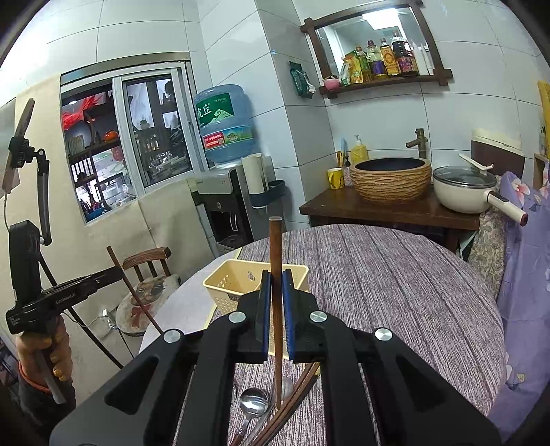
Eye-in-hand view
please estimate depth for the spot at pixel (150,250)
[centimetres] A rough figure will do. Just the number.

85

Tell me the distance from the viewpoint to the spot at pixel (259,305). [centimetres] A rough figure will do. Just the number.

8

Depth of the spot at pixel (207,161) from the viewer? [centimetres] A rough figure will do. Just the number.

118

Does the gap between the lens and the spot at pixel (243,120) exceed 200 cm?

No.

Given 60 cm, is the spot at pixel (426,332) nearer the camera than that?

Yes.

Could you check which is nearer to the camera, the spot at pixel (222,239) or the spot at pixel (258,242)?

spot at pixel (258,242)

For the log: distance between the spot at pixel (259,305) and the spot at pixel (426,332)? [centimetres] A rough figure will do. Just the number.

35

